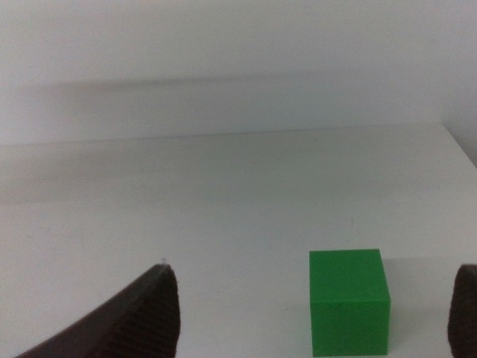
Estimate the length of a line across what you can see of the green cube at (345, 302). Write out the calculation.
True span: about 5.0 cm
Edges: (310, 303), (389, 301)
Span in pixels = sqrt((389 - 310)^2 + (303 - 301)^2) = 79 px
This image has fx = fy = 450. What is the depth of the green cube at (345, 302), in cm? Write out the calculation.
Depth = focal length * true span / span in pixels = 450 * 5.0 / 79 = 28.5 cm
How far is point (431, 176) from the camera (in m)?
0.529
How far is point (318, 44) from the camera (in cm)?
59.4
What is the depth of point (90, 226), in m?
0.463
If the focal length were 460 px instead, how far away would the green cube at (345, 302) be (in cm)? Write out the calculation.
Depth = focal length * true span / span in pixels = 460 * 5.0 / 79 = 29.1 cm
